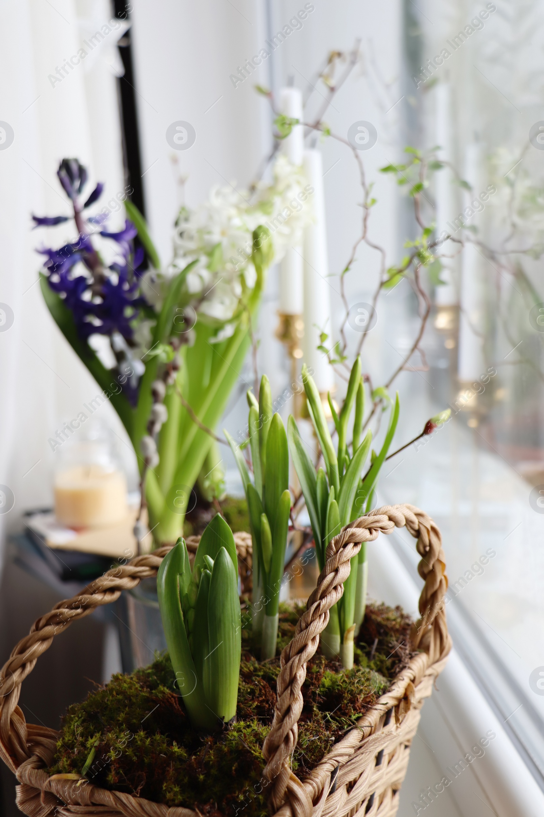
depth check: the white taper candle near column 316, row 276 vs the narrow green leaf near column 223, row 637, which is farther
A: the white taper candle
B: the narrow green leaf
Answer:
A
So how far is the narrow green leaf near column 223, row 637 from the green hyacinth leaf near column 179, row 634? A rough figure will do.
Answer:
3cm
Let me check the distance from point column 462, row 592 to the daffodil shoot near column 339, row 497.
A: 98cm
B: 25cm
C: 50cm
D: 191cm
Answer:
B
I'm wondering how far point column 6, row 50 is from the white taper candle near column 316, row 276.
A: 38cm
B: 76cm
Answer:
A
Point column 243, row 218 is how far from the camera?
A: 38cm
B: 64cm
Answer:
B
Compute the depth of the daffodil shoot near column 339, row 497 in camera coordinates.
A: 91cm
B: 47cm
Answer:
B
